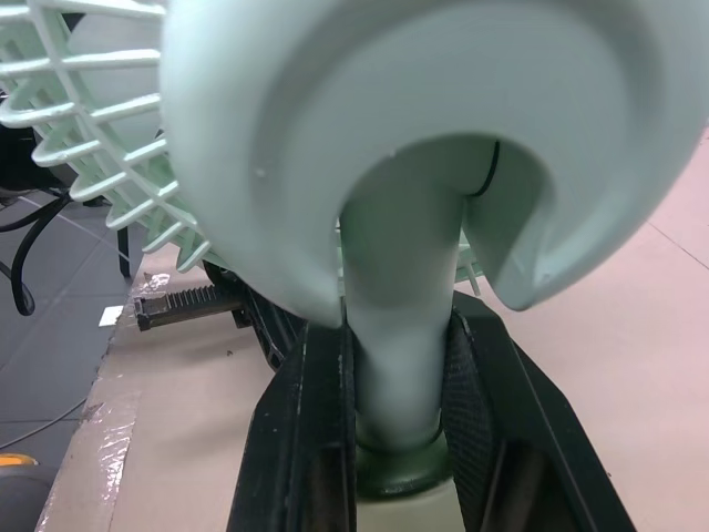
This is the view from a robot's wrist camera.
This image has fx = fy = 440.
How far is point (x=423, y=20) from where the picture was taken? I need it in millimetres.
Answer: 45mm
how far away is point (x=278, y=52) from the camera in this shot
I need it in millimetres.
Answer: 45mm
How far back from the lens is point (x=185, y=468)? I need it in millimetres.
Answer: 195mm
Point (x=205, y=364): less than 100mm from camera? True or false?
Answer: False
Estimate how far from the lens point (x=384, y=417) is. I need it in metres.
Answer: 0.081m
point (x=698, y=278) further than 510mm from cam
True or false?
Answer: False
